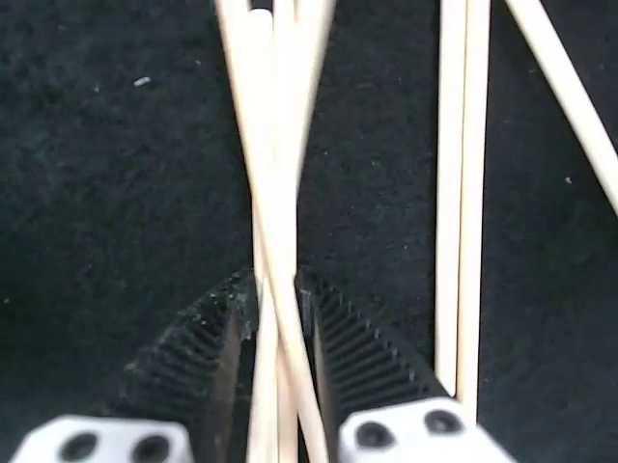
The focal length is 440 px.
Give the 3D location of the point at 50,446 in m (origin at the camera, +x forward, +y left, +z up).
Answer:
(0.070, 0.040, -0.035)

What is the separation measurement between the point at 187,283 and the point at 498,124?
9.4cm

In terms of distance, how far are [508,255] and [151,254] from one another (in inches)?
3.89

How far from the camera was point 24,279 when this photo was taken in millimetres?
118

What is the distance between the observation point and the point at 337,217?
0.119 meters

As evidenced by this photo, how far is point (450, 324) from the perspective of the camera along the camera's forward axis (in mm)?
126

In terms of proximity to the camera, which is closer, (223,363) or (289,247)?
(223,363)

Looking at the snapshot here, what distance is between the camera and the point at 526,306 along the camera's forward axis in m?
0.127

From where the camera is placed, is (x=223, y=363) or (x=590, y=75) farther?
(x=590, y=75)

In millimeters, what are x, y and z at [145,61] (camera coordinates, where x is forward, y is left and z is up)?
(109, 39, 41)

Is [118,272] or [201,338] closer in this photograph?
[201,338]

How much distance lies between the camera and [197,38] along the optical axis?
0.357 feet

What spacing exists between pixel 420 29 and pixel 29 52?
97mm

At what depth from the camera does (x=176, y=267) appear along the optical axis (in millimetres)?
119

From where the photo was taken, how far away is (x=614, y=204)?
0.122 metres

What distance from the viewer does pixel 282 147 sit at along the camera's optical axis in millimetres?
113

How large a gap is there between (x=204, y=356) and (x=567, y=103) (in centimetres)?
11.1
